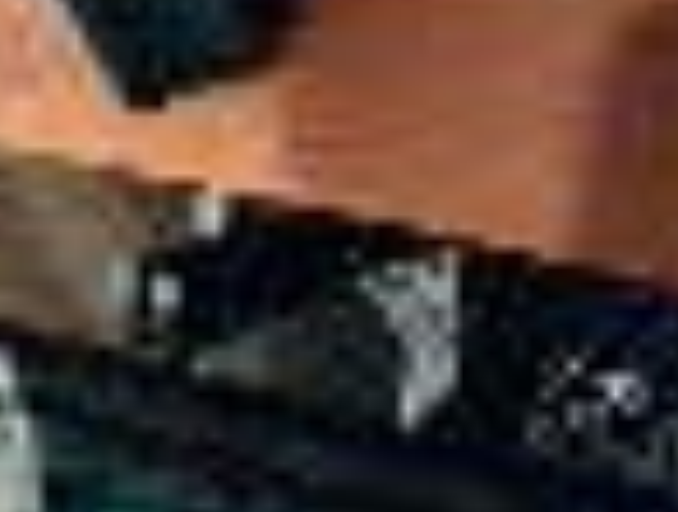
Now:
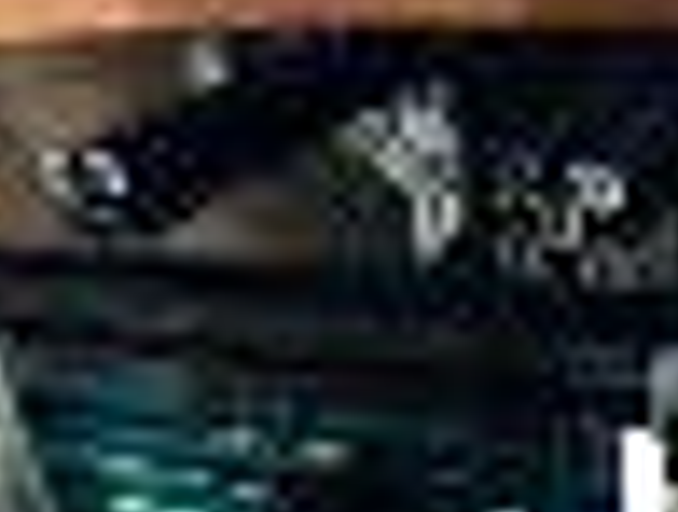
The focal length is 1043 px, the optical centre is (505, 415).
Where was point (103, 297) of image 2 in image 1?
[127, 397]
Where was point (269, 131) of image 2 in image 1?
[310, 276]
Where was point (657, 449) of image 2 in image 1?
out of view
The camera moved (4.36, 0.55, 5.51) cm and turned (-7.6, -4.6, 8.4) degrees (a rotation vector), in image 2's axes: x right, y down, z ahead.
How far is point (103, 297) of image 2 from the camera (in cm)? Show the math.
In image 1: (127, 397)
Lens distortion: too large to triangulate
Depth by eye ≈ 44.2 cm
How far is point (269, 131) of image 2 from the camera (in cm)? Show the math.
In image 1: (310, 276)
Lens distortion: too large to triangulate
Depth by eye ≈ 54.7 cm
